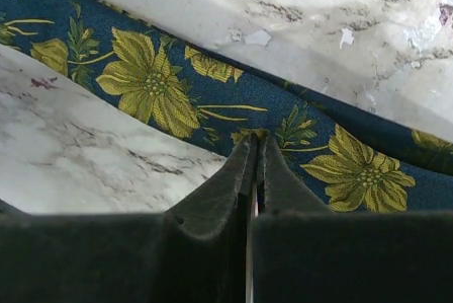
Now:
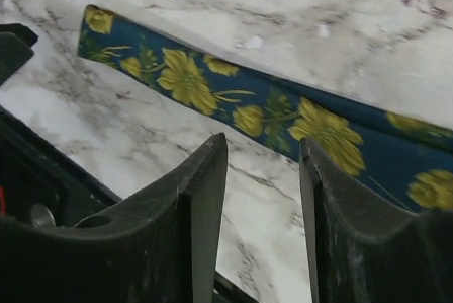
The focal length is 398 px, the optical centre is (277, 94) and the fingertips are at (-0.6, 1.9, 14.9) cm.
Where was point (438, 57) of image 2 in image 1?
out of view
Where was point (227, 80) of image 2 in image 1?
[221, 87]
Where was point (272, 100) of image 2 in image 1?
[290, 124]
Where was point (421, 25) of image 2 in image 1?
out of view
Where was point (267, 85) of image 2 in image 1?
[290, 102]
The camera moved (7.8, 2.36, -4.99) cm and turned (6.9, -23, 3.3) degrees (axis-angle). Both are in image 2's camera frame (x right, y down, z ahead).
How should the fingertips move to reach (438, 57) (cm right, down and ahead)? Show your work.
Same point in image 1: out of view, so can't triangulate
Depth ≈ 18.8 cm
Right of the camera = (x - centre x) · depth / focal length = (438 - 277) · 18.8 / 398 = 7.6 cm
Down from the camera = (y - centre y) · depth / focal length = (57 - 94) · 18.8 / 398 = -1.7 cm
Offset = (right, down, depth) - fingertips = (7.6, -1.7, 18.8) - (-0.6, 1.9, 14.9) = (8.2, -3.6, 3.9) cm
Between the fingers? no
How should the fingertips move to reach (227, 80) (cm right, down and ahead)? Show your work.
Same point in image 1: (221, 87)
Lens distortion: small
Corrected for the turn = (221, 87) rotated by (-6.9, 23, -3.3) degrees = (385, 135)
Disparity in x = 385 - 227 = 158 px
Pixels from centre = 385 - 277 = 108 px
Depth = (focal length · move right - pixels from centre · move ahead) / disparity = (398 · 7.8 - 108 · (-4.99)) / 158 = (3104.4 - (-538.92)) / 158 = 3643.32 / 158 = 23.1 cm
Right of the camera = (x - centre x) · depth / focal length = (227 - 277) · 23.1 / 398 = -2.9 cm
Down from the camera = (y - centre y) · depth / focal length = (80 - 94) · 23.1 / 398 = -0.8 cm
Offset = (right, down, depth) - fingertips = (-2.9, -0.8, 23.1) - (-0.6, 1.9, 14.9) = (-2.3, -2.7, 8.2) cm
Between the fingers? no
